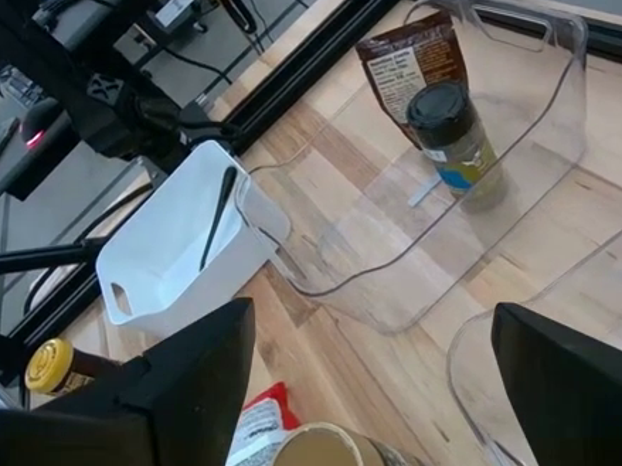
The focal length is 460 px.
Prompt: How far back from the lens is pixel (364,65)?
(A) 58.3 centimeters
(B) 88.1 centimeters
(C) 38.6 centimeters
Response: C

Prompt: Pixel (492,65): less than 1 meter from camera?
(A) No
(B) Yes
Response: B

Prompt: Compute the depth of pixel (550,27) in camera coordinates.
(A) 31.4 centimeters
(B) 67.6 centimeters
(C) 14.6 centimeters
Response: A

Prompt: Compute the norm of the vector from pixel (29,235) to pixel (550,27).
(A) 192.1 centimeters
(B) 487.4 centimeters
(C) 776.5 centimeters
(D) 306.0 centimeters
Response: D

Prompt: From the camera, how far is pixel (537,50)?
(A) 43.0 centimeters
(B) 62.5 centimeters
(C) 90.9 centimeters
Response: A

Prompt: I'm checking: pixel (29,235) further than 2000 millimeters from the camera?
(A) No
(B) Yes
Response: B

